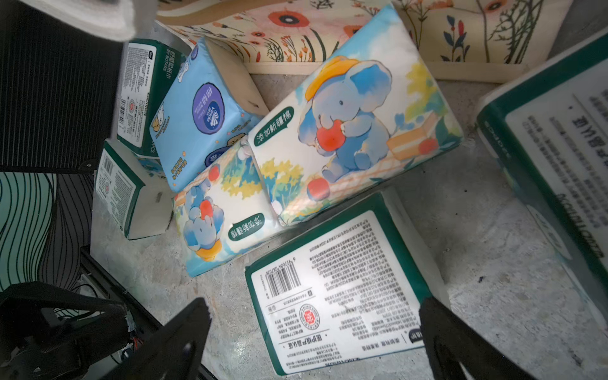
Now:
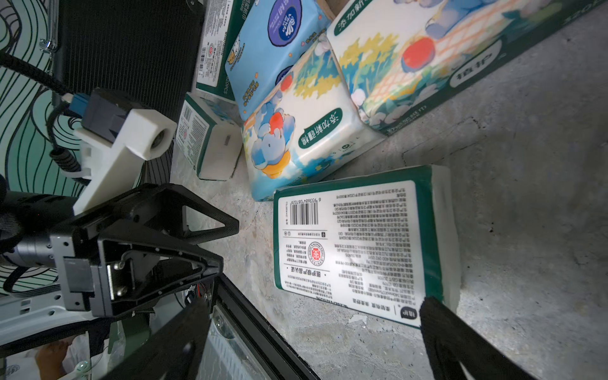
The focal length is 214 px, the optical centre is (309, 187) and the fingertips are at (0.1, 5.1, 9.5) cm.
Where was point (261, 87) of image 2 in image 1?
[190, 166]
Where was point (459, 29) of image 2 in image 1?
[344, 181]
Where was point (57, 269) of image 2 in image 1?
out of view
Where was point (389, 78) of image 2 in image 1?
[298, 200]
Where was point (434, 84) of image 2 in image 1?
[334, 207]
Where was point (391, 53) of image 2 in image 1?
[299, 181]
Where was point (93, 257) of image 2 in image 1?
out of view
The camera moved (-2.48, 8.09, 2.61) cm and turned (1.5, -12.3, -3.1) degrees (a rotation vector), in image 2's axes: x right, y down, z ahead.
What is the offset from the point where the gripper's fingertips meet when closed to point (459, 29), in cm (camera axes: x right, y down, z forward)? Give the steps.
In image 1: (344, 181)
Lens distortion: small
With the camera's turn undone = (344, 181) rotated by (-1.5, 12.3, 3.1) degrees = (394, 190)
Parallax in y = 190 − 29 = 161 px
Pixels from centre = 190 − 187 = 3 px
Depth = (focal length × move down − pixels from centre × move ahead) ÷ parallax = (214 × 8.09 − 3 × 2.61) ÷ 161 = (1731.26 − 7.83) ÷ 161 = 1723.43 ÷ 161 = 10.7 cm
Right of the camera ≈ 7.5 cm
Down from the camera ≈ -7.4 cm
From the fingertips = (right, down, depth) − fingertips = (7.5, -7.4, 10.7) − (0.1, 5.1, 9.5) = (7.4, -12.5, 1.2) cm
Would closing now pinch that exact spot? no
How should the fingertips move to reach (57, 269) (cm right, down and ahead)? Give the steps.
In image 1: out of view, so can't triangulate
Depth by eye ≈ 14.8 cm
Right of the camera ≈ -17.5 cm
Down from the camera ≈ 5.3 cm
From the fingertips = (right, down, depth) − fingertips = (-17.5, 5.3, 14.8) − (0.1, 5.1, 9.5) = (-17.6, 0.2, 5.3) cm
Would closing now pinch that exact spot? no
